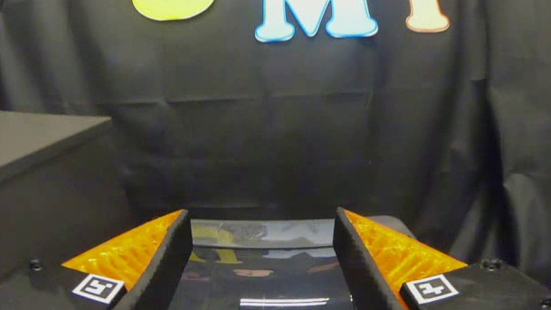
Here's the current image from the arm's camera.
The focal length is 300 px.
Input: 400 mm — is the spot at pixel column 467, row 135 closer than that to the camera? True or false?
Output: false
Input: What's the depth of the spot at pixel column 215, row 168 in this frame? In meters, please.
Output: 0.908 m
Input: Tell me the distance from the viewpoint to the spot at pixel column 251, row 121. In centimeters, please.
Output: 85.9 cm
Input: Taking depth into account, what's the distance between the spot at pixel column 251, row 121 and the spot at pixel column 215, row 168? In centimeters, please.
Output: 20.5 cm
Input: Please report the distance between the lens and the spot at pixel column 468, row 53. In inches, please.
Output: 30.5 in
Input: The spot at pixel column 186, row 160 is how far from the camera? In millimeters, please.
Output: 896 mm
